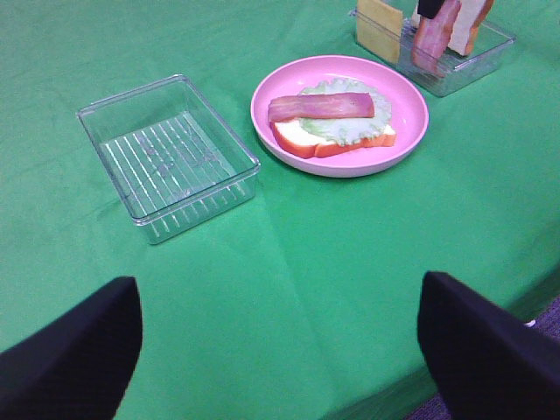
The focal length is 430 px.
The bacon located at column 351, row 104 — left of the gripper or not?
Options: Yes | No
No
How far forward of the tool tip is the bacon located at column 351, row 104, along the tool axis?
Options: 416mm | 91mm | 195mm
416mm
